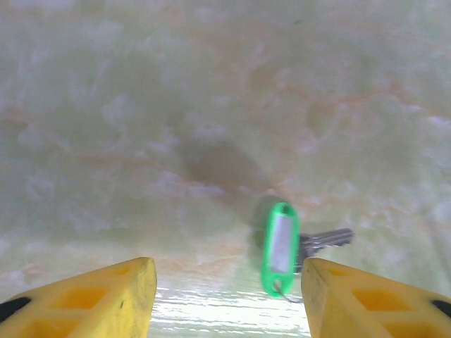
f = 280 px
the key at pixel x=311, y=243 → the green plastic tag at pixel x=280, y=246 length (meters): 0.021
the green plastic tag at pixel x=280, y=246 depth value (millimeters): 150
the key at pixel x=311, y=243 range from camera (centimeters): 15.8
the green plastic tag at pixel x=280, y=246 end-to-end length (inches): 1.9
